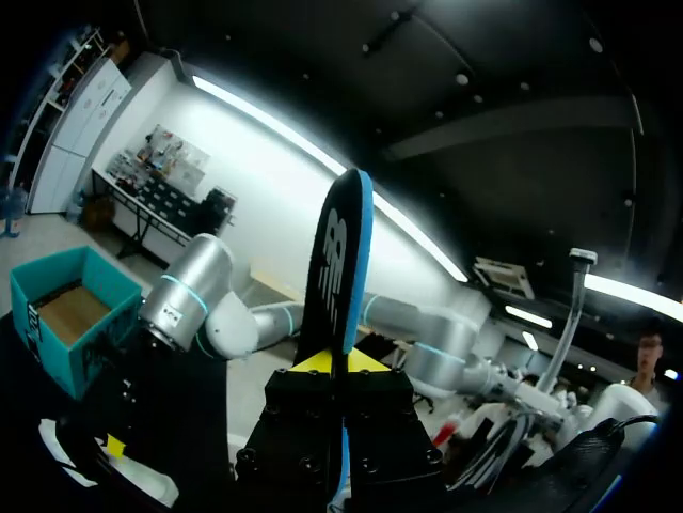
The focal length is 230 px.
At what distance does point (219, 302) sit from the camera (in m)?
0.303

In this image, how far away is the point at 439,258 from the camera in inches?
156.48

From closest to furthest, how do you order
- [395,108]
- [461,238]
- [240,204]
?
[395,108] < [240,204] < [461,238]

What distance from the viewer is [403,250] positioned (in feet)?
12.892

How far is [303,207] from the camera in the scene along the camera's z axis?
3.101 m

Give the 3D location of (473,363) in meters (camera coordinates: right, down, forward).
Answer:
(0.317, 0.244, 0.436)

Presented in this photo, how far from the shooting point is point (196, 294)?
0.883 ft

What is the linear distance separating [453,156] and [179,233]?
3.466 metres

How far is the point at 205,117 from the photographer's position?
7.638 feet

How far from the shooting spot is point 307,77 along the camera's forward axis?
7.716 feet

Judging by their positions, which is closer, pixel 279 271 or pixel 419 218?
pixel 279 271

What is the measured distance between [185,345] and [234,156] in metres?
3.097

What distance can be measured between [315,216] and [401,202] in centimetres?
139.8

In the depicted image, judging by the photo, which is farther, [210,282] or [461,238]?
[461,238]

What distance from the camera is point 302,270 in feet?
10.570

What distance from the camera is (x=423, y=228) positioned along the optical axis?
3466 mm

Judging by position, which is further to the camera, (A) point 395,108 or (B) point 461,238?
(B) point 461,238

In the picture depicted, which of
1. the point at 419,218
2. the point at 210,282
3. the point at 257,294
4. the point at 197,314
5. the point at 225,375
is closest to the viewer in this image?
the point at 197,314

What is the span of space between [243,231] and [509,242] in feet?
13.727

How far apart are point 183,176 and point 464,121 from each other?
3.091 metres

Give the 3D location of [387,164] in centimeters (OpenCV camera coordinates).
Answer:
(71.3, -151.3, 320.3)

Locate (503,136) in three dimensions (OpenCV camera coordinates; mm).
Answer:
(1673, -1304, 1615)

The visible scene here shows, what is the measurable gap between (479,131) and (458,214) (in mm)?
2259
